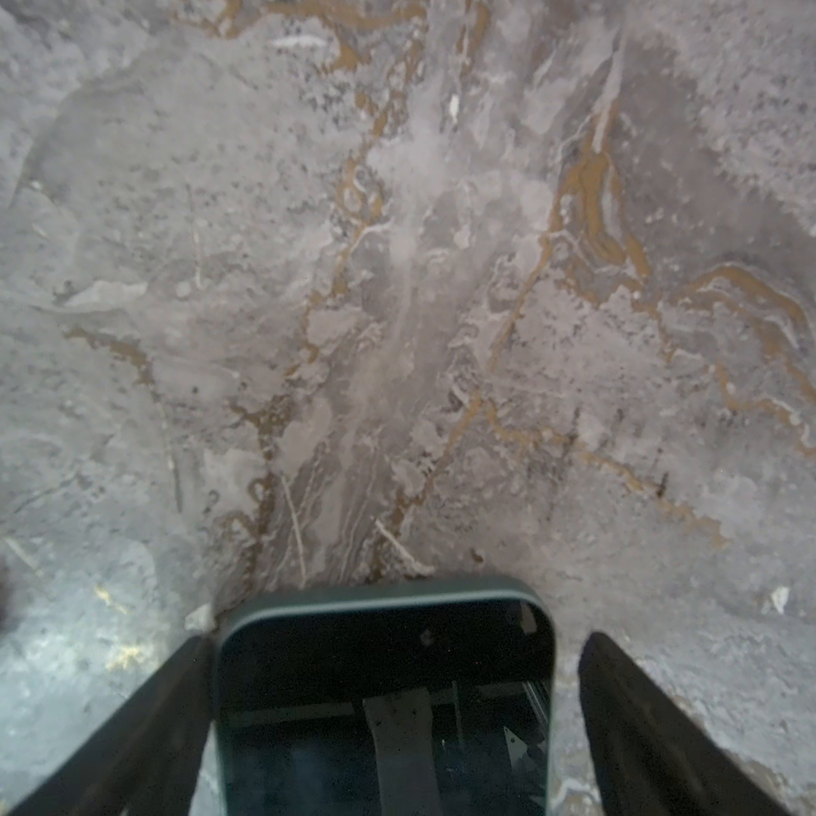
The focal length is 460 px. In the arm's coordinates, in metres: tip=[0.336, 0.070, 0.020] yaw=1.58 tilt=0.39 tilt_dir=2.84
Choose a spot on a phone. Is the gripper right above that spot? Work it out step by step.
Phone: at (384, 689)
Spot straight below the gripper: (390, 661)
Offset right in the image: about -0.001 m
Offset up in the image: about -0.006 m
Image right, in the arm's axes = (cos(yaw), sin(yaw)) = (cos(1.58), sin(1.58)) = (-0.009, 1.000)
Image up, in the arm's axes = (-sin(yaw), cos(yaw)) = (-1.000, -0.009)
Move = offset right * image right + offset up * image up = -0.001 * (-0.009, 1.000) + (-0.006) * (-1.000, -0.009) = (0.006, -0.001) m
New position = tip + move = (0.336, 0.070) + (0.006, -0.001) = (0.342, 0.069) m
Length of the move = sqrt(0.006^2 + (-0.001)^2) = 0.006 m
Lined up (within 0.02 m)? 0.006 < 0.02, so yes
